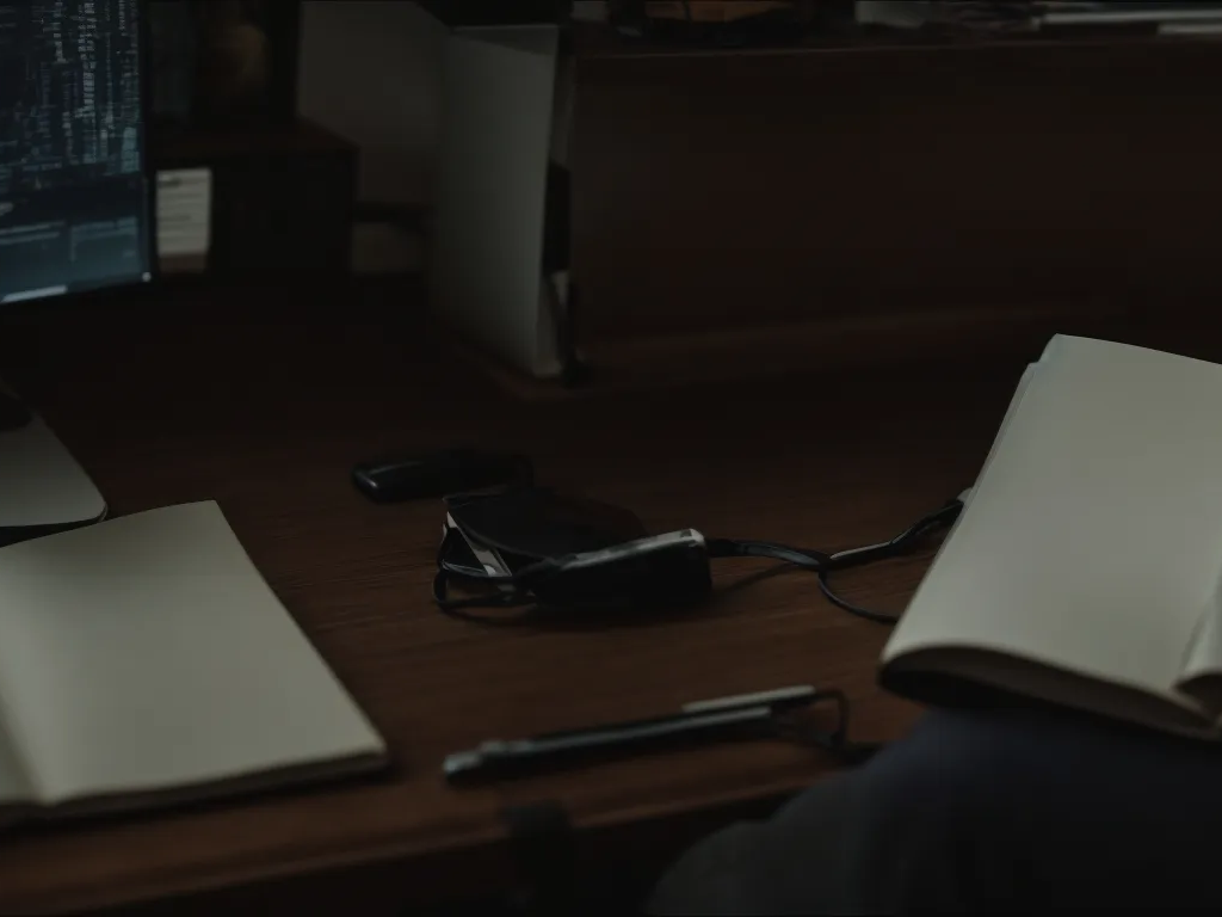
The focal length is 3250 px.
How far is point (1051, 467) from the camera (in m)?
1.230
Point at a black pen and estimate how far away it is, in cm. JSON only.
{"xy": [627, 734], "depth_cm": 111.4}
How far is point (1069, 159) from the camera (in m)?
1.636
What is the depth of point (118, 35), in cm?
138.3
